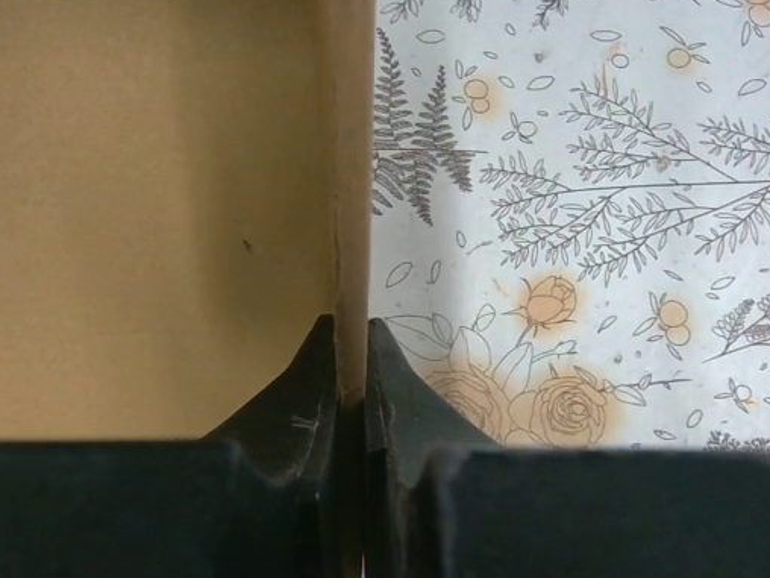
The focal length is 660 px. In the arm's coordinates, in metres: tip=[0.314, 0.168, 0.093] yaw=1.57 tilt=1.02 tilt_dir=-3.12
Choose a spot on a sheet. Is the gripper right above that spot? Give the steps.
Sheet: pixel (682, 102)
Going straight down, the gripper lands at: (363, 340)
Error right in the image ≈ 0.121 m
Error up in the image ≈ 0.089 m
Image right, in the arm's axes = (cos(yaw), sin(yaw)) = (cos(1.57), sin(1.57)) = (0.001, 1.000)
Image up, in the arm's axes = (-sin(yaw), cos(yaw)) = (-1.000, 0.001)
Move = error right × image right + error up × image up = 0.121 × (0.001, 1.000) + 0.089 × (-1.000, 0.001) = (-0.089, 0.121) m
Goal = tip + move = (0.314, 0.168) + (-0.089, 0.121) = (0.225, 0.289) m
Distance to move = √((-0.089)² + 0.121²) = 0.150 m
Lined up (within 0.02 m)? 0.150 ≥ 0.02, so no
